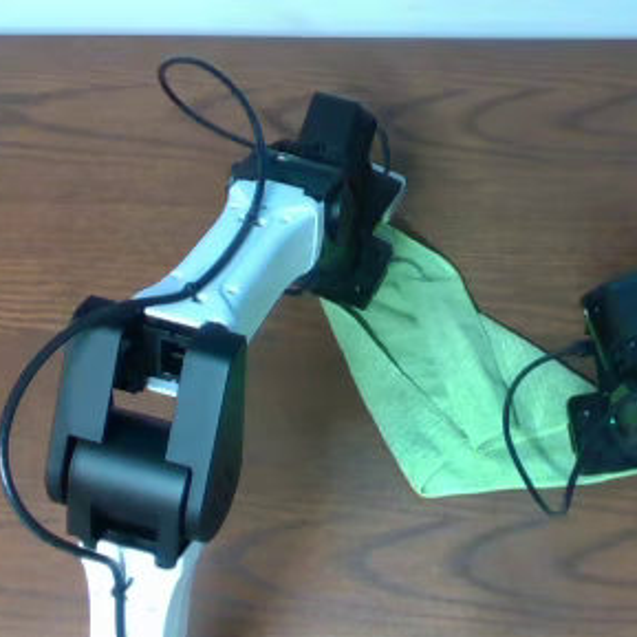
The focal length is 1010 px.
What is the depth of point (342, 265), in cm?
84.4
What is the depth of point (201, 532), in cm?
55.9
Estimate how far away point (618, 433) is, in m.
0.797
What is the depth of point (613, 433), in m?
0.808
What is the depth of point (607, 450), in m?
0.828
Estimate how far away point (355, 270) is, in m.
0.883
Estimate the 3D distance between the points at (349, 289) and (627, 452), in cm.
27.8
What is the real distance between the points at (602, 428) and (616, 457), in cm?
2.6
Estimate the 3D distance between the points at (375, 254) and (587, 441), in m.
0.247
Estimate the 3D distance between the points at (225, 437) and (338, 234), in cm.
22.7
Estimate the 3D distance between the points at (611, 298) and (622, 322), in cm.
2.0
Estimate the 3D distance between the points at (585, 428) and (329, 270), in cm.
24.9
